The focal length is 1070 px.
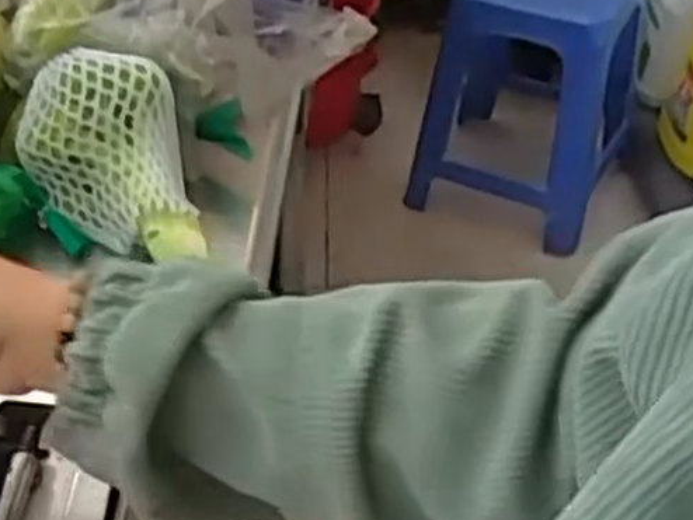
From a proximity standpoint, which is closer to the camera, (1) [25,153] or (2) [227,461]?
(2) [227,461]

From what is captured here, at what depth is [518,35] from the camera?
1.844 metres

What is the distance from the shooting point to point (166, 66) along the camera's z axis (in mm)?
847

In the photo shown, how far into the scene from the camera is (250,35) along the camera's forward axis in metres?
0.868

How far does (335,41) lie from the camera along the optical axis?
940 millimetres

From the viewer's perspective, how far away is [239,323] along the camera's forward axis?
42.4 centimetres

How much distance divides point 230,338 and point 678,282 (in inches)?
6.30

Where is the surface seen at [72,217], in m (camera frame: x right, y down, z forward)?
(-0.210, -0.033, 0.801)

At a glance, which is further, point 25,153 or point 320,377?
point 25,153

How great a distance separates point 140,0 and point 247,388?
1.657 feet

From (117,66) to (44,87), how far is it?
5.8cm

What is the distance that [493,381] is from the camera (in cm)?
40.7

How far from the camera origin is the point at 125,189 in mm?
771

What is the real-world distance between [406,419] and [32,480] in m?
0.234

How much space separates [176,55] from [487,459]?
530 millimetres

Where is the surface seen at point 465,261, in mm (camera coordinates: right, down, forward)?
(229, 4, 2223)

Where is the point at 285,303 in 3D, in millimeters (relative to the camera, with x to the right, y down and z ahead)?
(-25, 18, 442)

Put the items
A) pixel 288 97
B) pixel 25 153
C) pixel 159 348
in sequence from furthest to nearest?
pixel 288 97
pixel 25 153
pixel 159 348

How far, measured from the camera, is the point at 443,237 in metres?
2.190

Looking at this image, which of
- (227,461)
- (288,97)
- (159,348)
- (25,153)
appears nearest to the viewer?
(159,348)

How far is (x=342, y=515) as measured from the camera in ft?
1.390

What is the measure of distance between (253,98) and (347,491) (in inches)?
22.23

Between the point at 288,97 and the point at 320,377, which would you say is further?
the point at 288,97
